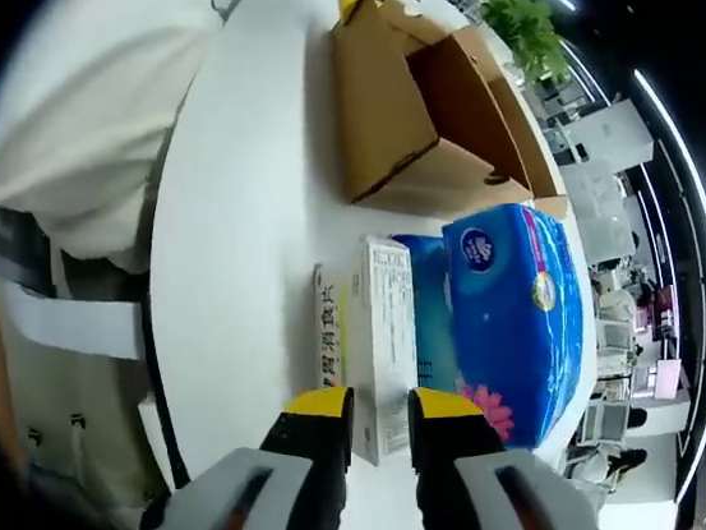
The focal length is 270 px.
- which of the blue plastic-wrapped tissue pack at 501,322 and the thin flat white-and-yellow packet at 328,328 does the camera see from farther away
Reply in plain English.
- That would be the thin flat white-and-yellow packet.
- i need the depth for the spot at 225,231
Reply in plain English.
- Somewhere near 6.1 in.
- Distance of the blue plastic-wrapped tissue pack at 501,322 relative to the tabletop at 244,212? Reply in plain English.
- Around 6.5 in.
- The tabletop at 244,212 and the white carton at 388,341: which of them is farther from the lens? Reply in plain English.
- The tabletop, by depth.
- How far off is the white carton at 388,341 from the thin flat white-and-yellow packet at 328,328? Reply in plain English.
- Just about 2.1 in.
